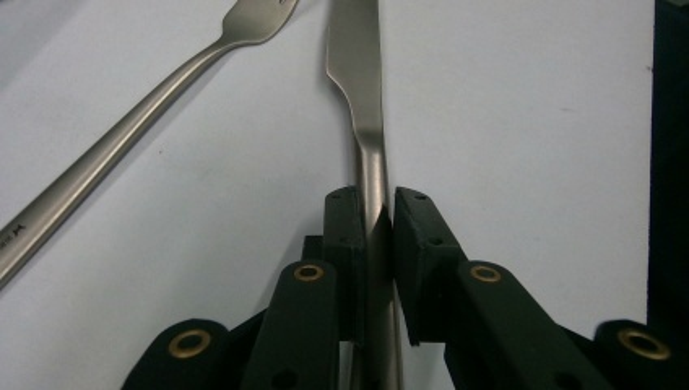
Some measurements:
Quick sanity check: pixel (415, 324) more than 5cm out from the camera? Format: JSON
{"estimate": true}
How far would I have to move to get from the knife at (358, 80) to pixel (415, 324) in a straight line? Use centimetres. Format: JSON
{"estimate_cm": 8.0}
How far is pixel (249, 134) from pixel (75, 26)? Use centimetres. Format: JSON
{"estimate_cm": 9.0}
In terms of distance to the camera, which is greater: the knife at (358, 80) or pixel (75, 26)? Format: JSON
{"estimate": "pixel (75, 26)"}
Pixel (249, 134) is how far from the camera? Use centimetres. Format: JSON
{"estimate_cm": 12.5}
